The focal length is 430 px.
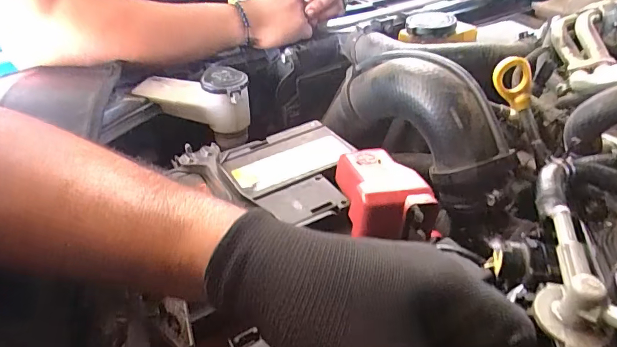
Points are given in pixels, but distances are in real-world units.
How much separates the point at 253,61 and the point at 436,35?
26.6cm

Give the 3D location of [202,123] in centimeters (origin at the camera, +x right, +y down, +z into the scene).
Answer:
(-12.3, -5.8, 49.5)

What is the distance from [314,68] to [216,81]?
0.18 meters

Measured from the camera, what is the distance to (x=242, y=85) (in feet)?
1.54

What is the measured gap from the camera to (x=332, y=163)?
398 mm

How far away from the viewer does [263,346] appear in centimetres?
25.7

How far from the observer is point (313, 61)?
24.07 inches

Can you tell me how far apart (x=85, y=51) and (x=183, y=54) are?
11.6 centimetres

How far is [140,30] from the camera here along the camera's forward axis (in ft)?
1.64

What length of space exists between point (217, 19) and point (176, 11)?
5.2cm

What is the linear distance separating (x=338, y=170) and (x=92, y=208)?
0.733 ft

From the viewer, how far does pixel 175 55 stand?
561 mm

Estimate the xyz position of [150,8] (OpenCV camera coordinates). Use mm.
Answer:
(-194, -203, 524)

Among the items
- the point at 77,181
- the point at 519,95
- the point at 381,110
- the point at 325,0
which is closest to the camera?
the point at 77,181

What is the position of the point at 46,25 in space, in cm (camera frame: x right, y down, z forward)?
(-31.1, -17.6, 50.6)

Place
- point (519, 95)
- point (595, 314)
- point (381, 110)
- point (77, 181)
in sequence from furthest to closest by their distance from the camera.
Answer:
point (381, 110) → point (519, 95) → point (77, 181) → point (595, 314)

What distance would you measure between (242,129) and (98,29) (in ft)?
0.66

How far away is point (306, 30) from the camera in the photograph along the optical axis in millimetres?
610

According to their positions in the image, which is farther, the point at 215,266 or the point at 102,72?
the point at 102,72

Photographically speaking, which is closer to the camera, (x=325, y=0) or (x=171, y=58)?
(x=171, y=58)

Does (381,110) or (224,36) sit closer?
(381,110)

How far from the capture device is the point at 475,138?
0.40 meters

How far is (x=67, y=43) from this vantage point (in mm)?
511
